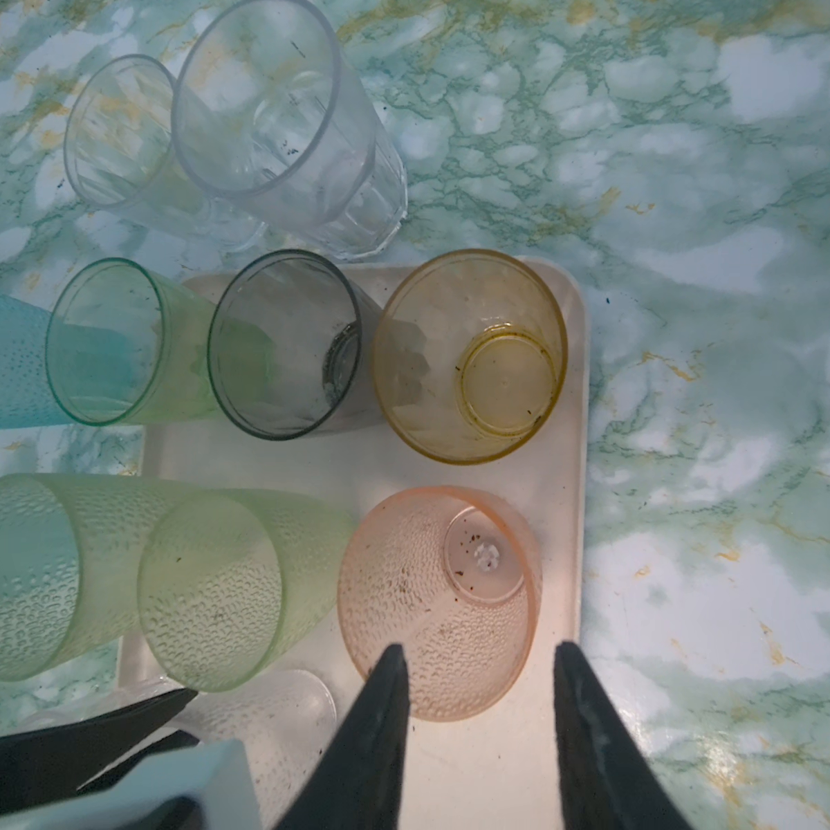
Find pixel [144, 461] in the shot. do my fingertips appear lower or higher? In the shot, the fingertips appear lower than pixel [144, 461].
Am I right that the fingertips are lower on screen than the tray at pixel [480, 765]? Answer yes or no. No.
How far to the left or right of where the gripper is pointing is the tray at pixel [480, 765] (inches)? Close to 0.1in right.
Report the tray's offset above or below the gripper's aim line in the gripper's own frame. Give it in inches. Jog 6.5in down.
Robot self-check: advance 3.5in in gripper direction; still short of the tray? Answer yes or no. No.
